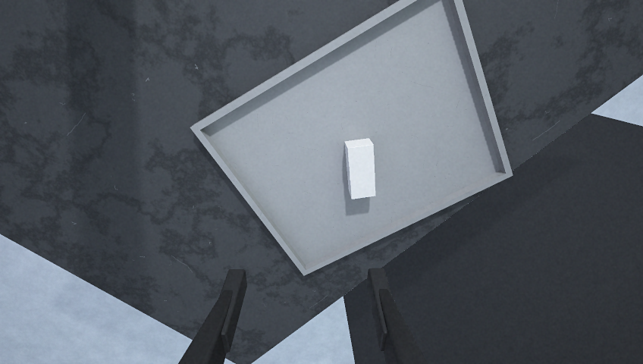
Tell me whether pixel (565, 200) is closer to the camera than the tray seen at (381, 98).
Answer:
No
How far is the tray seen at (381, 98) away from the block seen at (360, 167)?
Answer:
~80 millimeters
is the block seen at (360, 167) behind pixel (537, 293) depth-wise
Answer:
No
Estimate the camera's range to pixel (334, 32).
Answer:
~308 millimeters
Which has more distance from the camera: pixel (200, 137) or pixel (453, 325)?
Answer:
Pixel (453, 325)
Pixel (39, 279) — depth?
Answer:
~1292 millimeters
